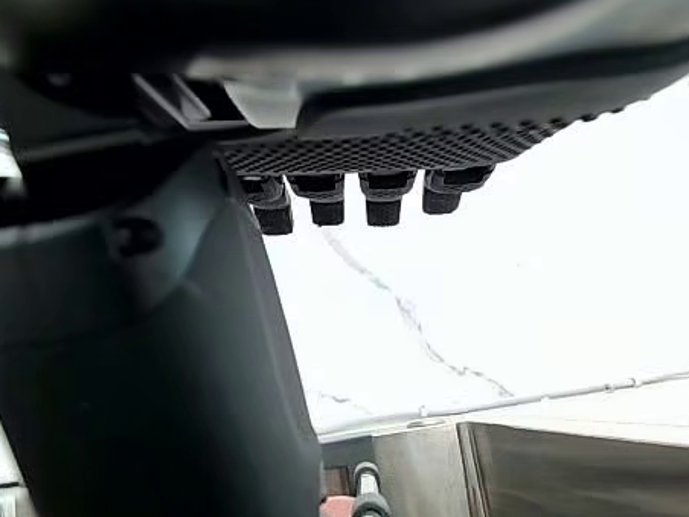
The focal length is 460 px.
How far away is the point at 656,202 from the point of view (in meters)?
0.54

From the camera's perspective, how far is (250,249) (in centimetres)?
6.4

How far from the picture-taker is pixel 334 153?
0.08 meters

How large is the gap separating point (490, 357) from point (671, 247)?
24.7cm

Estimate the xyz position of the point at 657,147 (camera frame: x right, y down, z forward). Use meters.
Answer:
(0.374, -0.132, 0.557)

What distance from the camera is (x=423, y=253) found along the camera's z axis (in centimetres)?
52.1

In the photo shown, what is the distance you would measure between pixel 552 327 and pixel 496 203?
15.3 cm

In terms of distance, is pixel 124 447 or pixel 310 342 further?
pixel 310 342

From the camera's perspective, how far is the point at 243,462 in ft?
0.19

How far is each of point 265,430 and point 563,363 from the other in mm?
492

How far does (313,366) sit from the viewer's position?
1.587ft

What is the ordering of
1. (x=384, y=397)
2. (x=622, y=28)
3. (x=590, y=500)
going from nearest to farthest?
(x=622, y=28) → (x=590, y=500) → (x=384, y=397)

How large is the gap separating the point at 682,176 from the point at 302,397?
0.63 m

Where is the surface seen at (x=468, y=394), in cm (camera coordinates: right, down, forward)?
(13.1, 14.3, 47.2)

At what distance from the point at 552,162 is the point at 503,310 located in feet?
0.63

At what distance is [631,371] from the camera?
47.6cm

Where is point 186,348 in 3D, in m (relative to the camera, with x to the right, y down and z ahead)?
(-0.018, 0.011, 0.054)

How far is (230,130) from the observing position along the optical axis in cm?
6.4

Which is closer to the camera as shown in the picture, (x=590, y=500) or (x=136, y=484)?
(x=136, y=484)

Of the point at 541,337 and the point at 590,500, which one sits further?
the point at 541,337

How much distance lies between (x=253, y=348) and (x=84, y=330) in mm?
20

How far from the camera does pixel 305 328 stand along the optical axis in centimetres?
49.6

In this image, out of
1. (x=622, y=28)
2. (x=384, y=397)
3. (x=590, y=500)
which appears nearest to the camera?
(x=622, y=28)
